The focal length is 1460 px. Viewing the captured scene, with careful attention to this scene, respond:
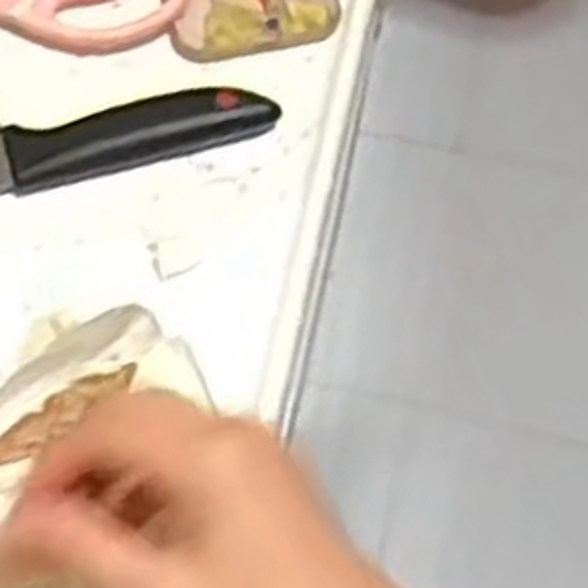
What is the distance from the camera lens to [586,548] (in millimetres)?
1574

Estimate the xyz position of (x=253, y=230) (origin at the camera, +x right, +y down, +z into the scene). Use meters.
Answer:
(-0.018, -0.028, 0.636)

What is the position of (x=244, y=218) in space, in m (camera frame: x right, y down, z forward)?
(-0.022, -0.033, 0.641)

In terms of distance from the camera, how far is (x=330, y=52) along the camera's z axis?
67.6 centimetres

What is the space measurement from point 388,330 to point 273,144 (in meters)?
1.00

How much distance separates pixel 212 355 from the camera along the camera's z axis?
61.1 cm

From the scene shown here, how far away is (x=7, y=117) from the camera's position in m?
0.65

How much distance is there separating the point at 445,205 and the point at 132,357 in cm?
114.3

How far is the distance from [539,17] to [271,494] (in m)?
1.43

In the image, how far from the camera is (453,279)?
165.2 centimetres

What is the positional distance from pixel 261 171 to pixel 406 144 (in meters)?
1.01

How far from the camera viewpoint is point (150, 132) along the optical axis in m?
0.65

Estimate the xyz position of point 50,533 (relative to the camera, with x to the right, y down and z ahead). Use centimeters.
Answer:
(-7.5, 7.4, 44.9)

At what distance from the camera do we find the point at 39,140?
64.7 centimetres

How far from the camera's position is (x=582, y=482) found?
1.57m

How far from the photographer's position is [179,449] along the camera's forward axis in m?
0.43
